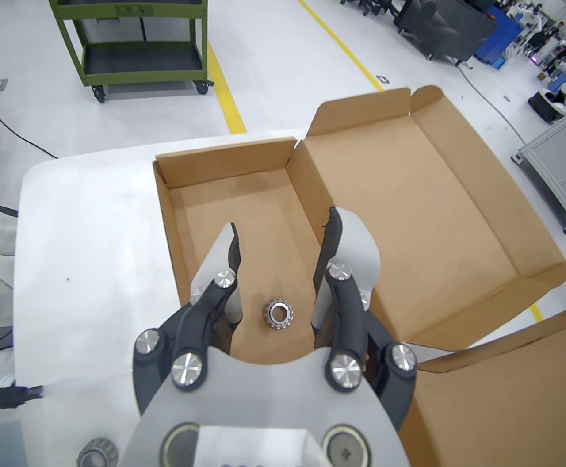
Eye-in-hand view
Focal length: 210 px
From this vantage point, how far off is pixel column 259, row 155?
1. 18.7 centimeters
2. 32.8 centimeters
2
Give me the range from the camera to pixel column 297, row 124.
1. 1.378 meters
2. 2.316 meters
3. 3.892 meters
1
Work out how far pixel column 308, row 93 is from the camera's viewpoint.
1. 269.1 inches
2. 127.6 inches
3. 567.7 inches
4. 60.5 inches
4
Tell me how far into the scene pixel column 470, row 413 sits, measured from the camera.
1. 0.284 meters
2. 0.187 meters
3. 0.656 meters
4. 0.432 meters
2
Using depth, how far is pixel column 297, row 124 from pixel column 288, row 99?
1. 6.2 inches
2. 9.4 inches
2
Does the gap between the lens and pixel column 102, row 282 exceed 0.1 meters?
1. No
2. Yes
2
